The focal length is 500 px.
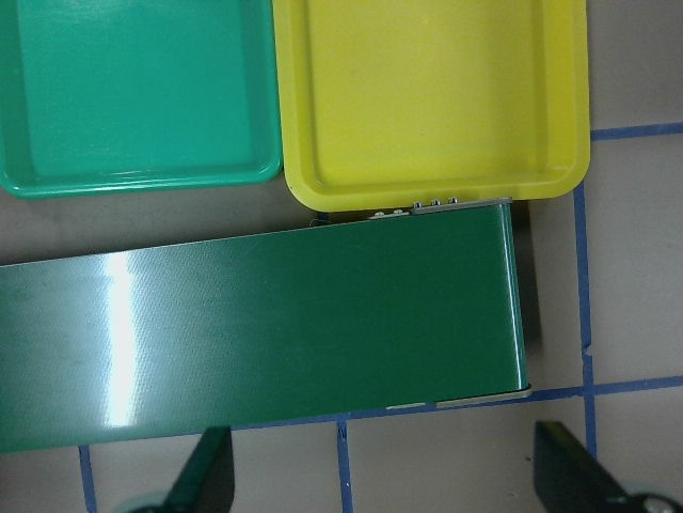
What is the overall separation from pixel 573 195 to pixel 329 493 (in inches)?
14.34

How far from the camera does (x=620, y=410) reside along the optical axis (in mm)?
477

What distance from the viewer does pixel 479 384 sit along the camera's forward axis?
399mm

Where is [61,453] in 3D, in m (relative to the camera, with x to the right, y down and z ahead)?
(-0.268, 0.187, 0.469)

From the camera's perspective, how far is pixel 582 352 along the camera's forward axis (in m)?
0.47

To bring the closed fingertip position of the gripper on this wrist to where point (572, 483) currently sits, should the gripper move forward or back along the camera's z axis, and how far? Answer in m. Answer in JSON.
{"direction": "back", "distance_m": 0.040}

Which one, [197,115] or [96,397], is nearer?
[96,397]

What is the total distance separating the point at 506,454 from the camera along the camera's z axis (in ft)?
1.57

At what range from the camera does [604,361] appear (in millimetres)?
473

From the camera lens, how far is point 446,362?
39.7 cm

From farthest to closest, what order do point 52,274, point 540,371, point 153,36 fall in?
point 540,371, point 153,36, point 52,274

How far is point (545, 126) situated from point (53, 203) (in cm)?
45.3

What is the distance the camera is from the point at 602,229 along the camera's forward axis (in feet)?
1.52

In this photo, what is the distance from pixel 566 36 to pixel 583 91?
5.0 cm

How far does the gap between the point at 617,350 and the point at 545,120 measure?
0.746 ft

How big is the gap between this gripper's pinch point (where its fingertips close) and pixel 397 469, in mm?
351

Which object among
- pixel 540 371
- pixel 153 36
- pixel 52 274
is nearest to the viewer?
pixel 52 274

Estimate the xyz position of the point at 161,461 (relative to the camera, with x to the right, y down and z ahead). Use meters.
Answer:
(-0.173, 0.194, 0.472)

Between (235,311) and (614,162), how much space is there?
0.37m

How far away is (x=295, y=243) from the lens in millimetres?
390

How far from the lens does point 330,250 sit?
39.1 cm

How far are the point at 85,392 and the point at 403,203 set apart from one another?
11.90 inches

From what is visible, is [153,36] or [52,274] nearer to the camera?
[52,274]

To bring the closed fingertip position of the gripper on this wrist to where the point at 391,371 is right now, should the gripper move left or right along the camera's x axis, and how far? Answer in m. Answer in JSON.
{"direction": "right", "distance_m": 0.026}

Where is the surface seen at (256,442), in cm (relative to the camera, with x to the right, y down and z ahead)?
(-8.3, 17.7, 47.2)

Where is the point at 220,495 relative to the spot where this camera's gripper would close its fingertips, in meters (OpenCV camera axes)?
(-0.044, 0.005, -0.029)

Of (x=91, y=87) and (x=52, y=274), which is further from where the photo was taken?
(x=91, y=87)
